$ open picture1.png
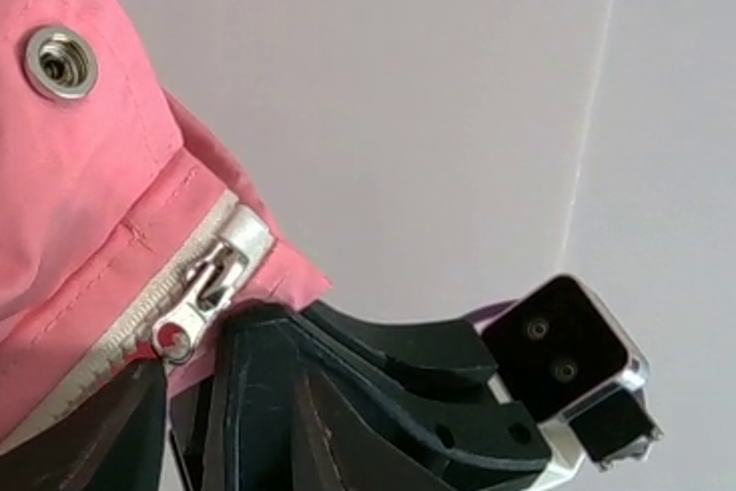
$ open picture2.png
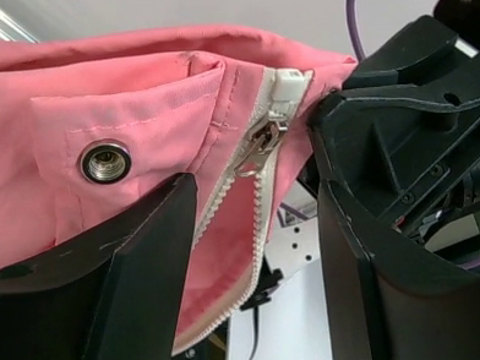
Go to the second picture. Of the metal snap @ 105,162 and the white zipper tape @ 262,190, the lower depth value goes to the metal snap.
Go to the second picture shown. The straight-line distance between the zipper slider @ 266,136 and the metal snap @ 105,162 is 5.0 cm.
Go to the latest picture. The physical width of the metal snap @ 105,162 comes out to 1.2 cm.
